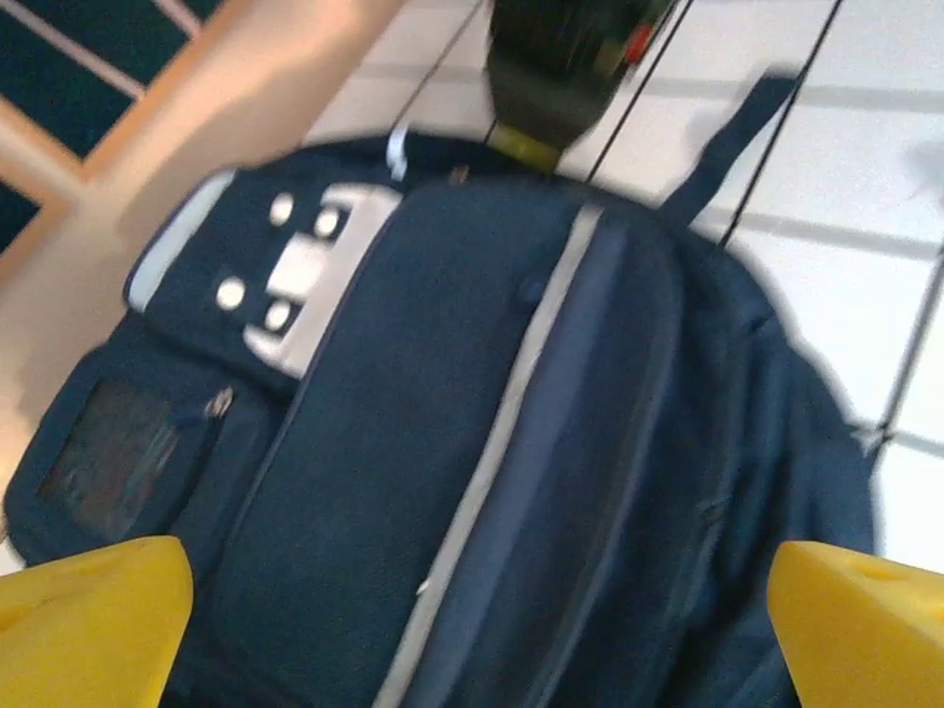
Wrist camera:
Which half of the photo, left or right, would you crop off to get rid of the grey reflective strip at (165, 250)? left
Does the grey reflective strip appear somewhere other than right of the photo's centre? yes
